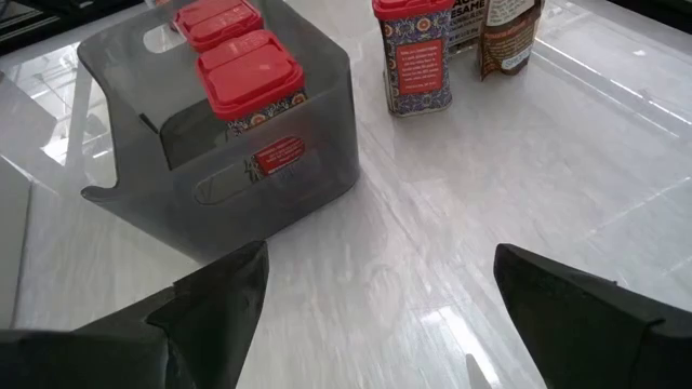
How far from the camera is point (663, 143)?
0.210m

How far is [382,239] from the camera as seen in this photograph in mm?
208

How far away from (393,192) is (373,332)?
0.288 feet

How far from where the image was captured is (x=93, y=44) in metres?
0.258

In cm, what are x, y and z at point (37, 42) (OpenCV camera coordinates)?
(-45.6, -22.6, 50.9)

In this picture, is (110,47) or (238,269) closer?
(238,269)

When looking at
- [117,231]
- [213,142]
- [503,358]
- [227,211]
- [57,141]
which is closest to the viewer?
[503,358]

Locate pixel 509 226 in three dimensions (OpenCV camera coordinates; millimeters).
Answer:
(90, 16, 197)

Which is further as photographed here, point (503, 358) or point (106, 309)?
point (106, 309)

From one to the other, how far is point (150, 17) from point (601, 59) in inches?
13.61

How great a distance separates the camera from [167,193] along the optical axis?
0.157 metres

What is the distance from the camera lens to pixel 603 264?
0.175 meters

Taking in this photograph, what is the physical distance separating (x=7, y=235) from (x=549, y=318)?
1.114 ft

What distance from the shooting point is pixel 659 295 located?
0.162 m

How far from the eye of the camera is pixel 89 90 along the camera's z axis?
1.290 ft

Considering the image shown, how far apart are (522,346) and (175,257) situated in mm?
207

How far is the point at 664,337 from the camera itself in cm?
5.6

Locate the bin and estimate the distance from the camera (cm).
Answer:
(271,184), 18.9 cm
